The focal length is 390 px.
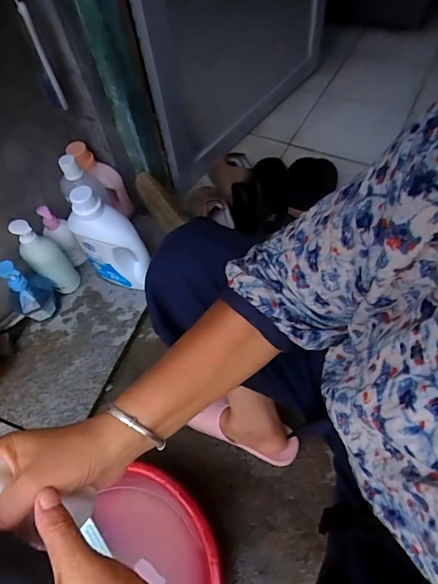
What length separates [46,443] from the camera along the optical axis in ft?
0.987

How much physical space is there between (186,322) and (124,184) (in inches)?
24.99

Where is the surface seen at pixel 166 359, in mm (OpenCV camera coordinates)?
(-47, 61, 351)

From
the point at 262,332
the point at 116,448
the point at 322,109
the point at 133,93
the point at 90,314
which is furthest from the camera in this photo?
the point at 322,109

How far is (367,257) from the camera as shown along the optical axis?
275mm

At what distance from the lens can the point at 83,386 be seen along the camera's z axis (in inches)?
33.58

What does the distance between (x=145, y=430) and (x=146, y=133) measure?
0.810 metres

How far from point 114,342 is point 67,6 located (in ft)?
2.166

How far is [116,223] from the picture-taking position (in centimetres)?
83.3

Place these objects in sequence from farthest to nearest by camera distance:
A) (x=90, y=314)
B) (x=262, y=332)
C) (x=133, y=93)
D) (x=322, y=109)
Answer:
1. (x=322, y=109)
2. (x=90, y=314)
3. (x=133, y=93)
4. (x=262, y=332)

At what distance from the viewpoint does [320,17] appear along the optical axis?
57.83 inches

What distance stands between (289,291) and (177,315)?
0.179 m

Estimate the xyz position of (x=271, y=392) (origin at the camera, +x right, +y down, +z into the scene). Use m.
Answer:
(0.072, 0.137, 0.533)

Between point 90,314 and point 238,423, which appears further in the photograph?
point 90,314

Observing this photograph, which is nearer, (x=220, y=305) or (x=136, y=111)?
(x=220, y=305)

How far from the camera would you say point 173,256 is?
1.593 ft

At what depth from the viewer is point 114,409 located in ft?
1.055

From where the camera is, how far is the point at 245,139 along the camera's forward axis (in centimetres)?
131.7

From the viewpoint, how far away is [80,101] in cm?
83.7

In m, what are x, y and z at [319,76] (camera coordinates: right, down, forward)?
(0.389, -0.831, 1.505)

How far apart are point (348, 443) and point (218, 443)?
0.495 m

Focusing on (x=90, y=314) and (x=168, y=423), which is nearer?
(x=168, y=423)

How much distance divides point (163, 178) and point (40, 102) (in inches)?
13.35
